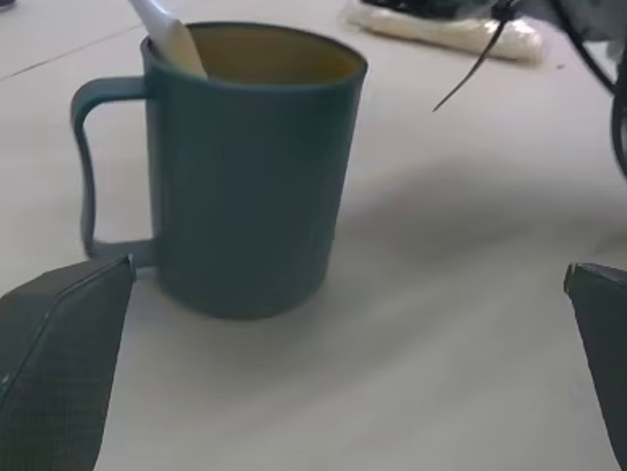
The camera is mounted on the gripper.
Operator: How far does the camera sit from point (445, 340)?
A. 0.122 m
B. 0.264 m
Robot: B.
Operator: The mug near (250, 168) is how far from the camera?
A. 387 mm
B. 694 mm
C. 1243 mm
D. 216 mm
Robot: D.
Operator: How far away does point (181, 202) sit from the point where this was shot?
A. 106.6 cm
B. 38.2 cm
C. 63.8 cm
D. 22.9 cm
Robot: D.
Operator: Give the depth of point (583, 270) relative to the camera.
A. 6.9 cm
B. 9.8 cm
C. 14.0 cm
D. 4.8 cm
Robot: B.
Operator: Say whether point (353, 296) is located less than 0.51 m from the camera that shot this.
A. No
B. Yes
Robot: B.
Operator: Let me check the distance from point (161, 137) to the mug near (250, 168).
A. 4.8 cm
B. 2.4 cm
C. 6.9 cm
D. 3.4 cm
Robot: D.
